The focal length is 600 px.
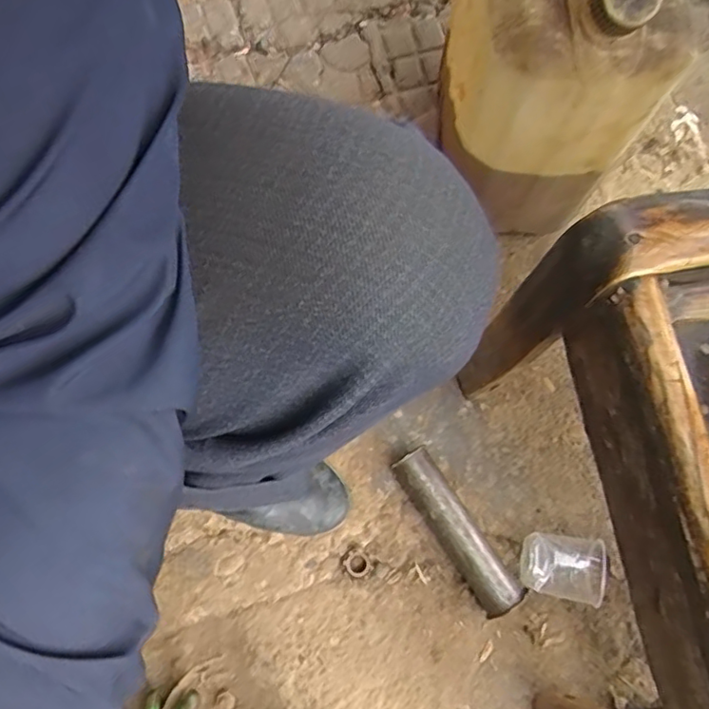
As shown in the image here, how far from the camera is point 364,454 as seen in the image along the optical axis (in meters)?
0.644

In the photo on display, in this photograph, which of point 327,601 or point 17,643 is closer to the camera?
point 17,643

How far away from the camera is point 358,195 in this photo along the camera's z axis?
0.219 metres

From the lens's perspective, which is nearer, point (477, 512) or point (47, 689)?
point (47, 689)

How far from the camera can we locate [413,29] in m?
0.789

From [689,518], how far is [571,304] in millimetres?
158

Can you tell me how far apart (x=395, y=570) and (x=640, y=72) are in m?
0.508

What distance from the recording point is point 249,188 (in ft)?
0.749

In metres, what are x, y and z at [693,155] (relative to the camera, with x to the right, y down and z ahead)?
(0.419, -0.246, 0.738)

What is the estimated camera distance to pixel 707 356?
37.9cm

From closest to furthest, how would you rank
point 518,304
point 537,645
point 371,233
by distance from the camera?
point 371,233 < point 518,304 < point 537,645

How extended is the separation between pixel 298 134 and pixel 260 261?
5.6 centimetres

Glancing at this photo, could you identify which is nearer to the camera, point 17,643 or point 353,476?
point 17,643

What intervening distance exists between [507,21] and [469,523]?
448mm

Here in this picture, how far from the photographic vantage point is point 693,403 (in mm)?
355

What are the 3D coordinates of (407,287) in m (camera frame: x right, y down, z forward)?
(0.019, -0.025, 0.219)

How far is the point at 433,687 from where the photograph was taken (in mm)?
585

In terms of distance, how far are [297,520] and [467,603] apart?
19.7 centimetres

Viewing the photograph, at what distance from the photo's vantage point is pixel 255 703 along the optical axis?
58.5 centimetres

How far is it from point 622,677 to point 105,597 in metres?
0.551

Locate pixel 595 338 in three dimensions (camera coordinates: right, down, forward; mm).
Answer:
(167, -11, 414)

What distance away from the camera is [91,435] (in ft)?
0.741

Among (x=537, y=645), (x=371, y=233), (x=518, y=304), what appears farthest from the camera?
(x=537, y=645)
